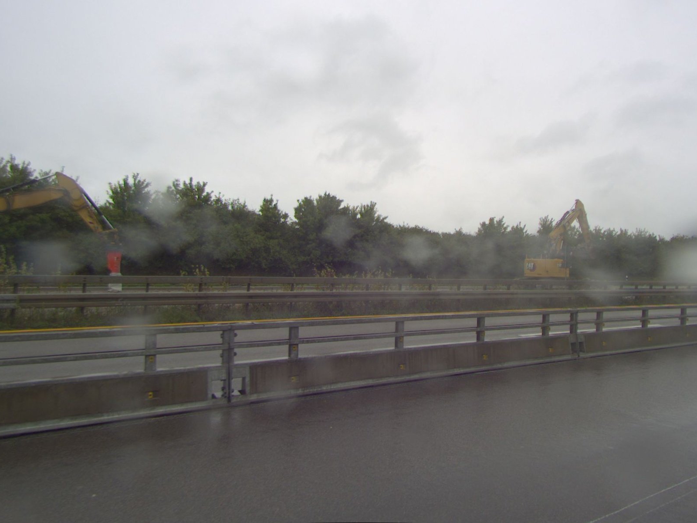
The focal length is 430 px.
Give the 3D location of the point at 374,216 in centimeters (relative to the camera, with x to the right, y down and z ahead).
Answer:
(265, -436, 4367)

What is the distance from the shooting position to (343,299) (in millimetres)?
14069

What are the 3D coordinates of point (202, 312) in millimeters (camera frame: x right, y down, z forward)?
(-3980, 1348, 11858)

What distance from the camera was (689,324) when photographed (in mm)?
9229

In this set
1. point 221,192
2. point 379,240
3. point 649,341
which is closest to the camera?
point 649,341

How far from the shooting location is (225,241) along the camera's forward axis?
35.5 meters

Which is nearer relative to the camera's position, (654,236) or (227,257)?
(227,257)

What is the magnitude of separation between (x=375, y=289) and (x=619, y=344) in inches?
296

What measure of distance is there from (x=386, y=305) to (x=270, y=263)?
2488cm

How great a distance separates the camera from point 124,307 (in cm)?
1145

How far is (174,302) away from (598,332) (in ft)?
32.3

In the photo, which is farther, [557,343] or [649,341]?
[649,341]

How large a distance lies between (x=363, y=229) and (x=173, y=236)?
59.6 ft

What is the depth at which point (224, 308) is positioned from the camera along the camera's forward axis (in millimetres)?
12020

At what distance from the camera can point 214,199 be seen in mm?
37474

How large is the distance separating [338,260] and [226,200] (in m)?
12.0

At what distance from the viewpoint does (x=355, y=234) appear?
4244 cm

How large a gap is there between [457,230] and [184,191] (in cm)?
3103

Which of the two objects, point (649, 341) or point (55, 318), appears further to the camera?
point (55, 318)

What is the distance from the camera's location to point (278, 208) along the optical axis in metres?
39.7

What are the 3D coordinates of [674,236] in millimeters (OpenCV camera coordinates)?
(56497, -4073, 72406)

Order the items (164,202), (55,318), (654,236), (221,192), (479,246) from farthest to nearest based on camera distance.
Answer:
(654,236)
(479,246)
(221,192)
(164,202)
(55,318)

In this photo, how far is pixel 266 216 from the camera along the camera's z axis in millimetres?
38774
